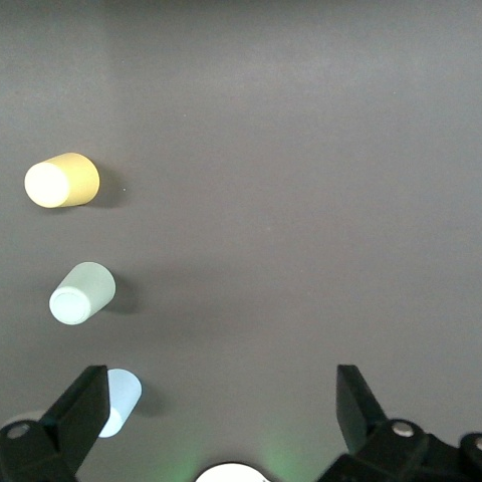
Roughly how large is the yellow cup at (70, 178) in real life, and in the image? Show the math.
Physical size ≈ 10.2 cm
Opposite edges: (24, 185), (99, 175)
Apparent size = √((99 − 24)² + (185 − 175)²) = 76 px
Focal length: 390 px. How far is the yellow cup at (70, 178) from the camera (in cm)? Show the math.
Depth = focal length × physical size ÷ apparent size = 390 × 10.2 ÷ 76 = 52.3 cm
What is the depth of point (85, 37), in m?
0.517
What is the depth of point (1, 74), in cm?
52.7
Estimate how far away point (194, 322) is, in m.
0.627
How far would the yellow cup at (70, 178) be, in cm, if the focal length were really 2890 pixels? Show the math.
Depth = focal length × physical size ÷ apparent size = 2890 × 10.2 ÷ 76 = 387.9 cm
